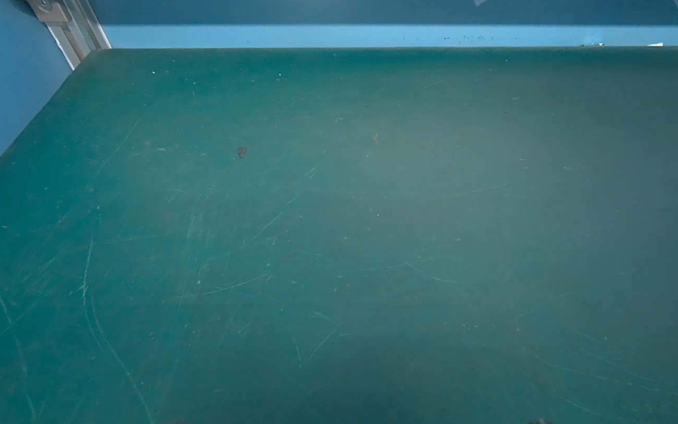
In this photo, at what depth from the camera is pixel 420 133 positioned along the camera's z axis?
0.273 meters

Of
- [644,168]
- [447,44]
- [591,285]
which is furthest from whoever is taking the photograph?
[447,44]

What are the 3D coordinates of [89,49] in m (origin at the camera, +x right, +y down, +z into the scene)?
(-0.255, -0.155, 0.385)

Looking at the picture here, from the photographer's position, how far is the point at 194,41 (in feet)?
1.250

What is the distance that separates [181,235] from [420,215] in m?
0.149

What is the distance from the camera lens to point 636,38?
353 millimetres

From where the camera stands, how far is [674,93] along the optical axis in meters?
0.294

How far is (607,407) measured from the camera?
0.482ft

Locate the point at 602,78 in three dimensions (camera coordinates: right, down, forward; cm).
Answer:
(24.0, -11.2, 31.2)

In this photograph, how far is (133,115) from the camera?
0.304 meters

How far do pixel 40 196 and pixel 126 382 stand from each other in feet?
0.511

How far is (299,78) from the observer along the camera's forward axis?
0.331m

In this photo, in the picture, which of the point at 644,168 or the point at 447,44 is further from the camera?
the point at 447,44

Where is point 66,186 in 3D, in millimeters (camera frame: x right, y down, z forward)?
(-187, -16, 254)

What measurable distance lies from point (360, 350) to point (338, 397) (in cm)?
2.2

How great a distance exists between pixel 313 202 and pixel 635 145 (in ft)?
0.800

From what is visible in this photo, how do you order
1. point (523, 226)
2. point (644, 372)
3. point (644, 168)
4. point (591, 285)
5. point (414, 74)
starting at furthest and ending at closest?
point (414, 74) → point (644, 168) → point (523, 226) → point (591, 285) → point (644, 372)

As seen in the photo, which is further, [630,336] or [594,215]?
[594,215]

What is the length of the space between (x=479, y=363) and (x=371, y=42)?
1.015ft

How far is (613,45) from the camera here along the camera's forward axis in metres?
0.350

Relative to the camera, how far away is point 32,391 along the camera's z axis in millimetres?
167

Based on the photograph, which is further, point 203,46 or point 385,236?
point 203,46

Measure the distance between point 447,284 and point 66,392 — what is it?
19.2cm
